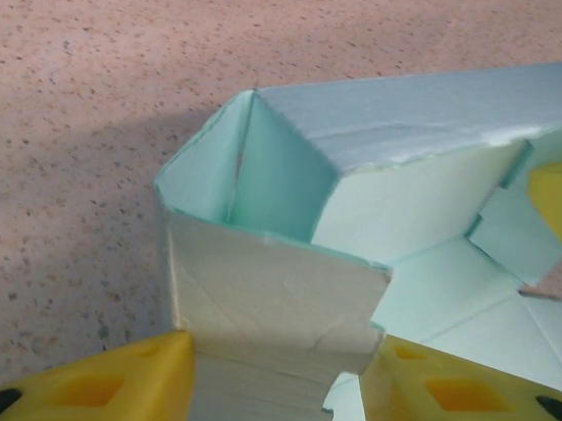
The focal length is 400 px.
Please give distance of the surface at (83, 242) from the surface at (1, 56). Answer: Estimated: 0.126 m.
0.21 m: is the surface at (411, 11) farther than that from the camera? Answer: Yes.
Out of the surface at (12, 137) and the surface at (539, 390), which is closer in? Answer: the surface at (539, 390)
How big is the depth gap between the surface at (200, 121) and the surface at (139, 363)? Answer: Estimated 0.148 m.
